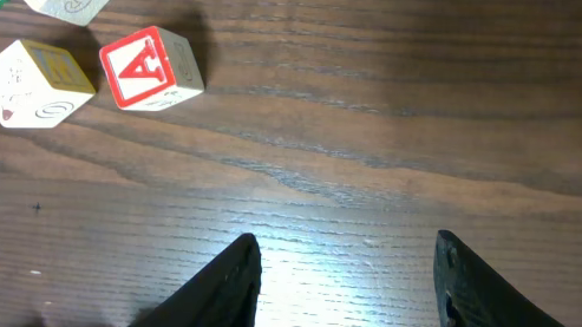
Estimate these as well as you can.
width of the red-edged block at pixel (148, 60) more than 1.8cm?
yes
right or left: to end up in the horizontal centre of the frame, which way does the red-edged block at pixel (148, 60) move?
right
